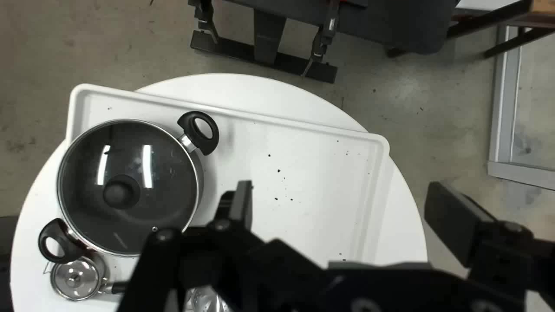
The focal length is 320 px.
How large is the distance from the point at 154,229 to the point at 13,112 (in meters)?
1.27

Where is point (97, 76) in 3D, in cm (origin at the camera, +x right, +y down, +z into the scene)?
(-80.4, -35.8, 141.5)

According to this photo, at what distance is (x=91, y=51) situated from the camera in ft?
4.60

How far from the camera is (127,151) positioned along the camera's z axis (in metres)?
0.62

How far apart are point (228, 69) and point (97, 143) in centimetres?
88.8

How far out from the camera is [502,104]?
4.452ft

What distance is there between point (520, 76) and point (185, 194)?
146.5cm

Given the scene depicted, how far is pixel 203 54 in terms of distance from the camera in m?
1.40

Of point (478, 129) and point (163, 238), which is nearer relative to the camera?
point (163, 238)

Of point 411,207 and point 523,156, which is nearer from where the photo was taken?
point 411,207

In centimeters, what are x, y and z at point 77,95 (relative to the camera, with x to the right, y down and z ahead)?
(-40.2, -12.3, 63.6)

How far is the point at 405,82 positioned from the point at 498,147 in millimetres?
482

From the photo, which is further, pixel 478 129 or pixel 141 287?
pixel 478 129

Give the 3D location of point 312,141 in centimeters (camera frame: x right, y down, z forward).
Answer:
(6.9, -3.2, 65.7)

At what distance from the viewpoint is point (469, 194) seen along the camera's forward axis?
57.31 inches

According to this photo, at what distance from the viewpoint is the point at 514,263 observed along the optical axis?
9.1cm

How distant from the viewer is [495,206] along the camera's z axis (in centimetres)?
146.3

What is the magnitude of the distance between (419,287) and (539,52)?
169.4 cm

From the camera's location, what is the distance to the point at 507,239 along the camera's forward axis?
0.359 ft

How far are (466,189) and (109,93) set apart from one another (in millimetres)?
1472

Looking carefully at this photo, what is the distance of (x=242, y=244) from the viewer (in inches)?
4.12

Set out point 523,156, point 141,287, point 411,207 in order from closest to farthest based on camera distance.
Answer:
point 141,287 → point 411,207 → point 523,156

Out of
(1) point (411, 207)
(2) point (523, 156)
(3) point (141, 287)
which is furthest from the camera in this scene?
(2) point (523, 156)
